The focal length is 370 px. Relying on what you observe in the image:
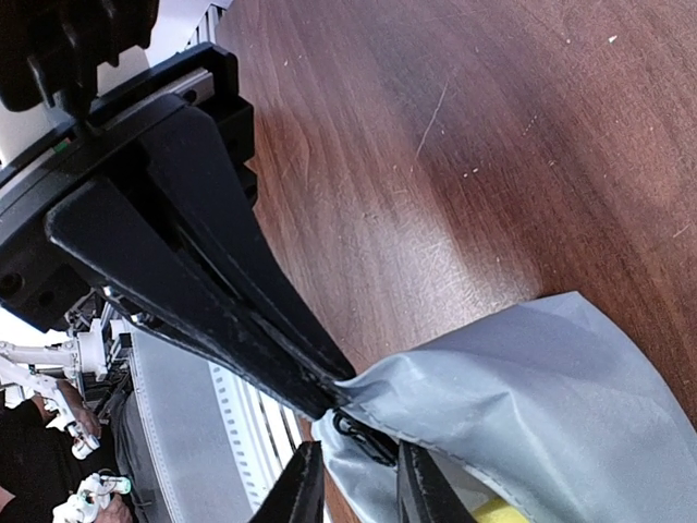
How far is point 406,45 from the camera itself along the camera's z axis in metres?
0.20

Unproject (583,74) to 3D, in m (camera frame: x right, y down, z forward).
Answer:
(0.102, -0.082, 0.128)

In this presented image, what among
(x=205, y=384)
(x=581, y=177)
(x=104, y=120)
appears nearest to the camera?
(x=104, y=120)

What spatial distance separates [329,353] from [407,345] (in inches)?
4.73

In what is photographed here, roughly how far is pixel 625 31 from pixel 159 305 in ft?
0.66

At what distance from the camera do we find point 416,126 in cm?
19.2

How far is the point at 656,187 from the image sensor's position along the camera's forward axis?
110 mm

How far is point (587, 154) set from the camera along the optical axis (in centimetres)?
13.0

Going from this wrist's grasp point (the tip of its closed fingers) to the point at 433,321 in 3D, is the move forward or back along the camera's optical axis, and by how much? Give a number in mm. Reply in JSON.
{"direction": "forward", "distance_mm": 91}

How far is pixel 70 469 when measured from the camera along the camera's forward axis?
0.64 metres

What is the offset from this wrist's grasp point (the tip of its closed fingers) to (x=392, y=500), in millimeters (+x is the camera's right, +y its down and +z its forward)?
(10, 16, -1)

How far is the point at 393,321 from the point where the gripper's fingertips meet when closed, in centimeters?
11.3

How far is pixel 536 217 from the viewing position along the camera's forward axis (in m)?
0.15

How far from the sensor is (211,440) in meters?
0.37

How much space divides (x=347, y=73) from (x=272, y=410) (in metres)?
0.26

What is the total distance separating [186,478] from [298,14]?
1.987 ft

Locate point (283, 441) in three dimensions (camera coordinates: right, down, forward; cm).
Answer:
(-5.7, 14.9, 27.4)

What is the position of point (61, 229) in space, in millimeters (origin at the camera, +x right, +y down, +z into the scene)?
(-63, -6, 62)

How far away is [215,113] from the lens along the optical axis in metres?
0.10

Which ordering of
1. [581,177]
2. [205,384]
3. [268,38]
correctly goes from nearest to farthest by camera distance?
1. [581,177]
2. [268,38]
3. [205,384]

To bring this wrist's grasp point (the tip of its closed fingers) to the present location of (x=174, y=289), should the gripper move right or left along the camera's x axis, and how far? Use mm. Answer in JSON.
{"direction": "left", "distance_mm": 39}

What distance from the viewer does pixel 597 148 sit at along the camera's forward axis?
0.13 metres

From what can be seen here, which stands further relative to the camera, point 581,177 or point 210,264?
point 581,177

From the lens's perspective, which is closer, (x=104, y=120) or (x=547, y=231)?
(x=104, y=120)

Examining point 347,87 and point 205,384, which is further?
point 205,384

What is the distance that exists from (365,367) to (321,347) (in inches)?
5.58

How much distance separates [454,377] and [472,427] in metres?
0.01
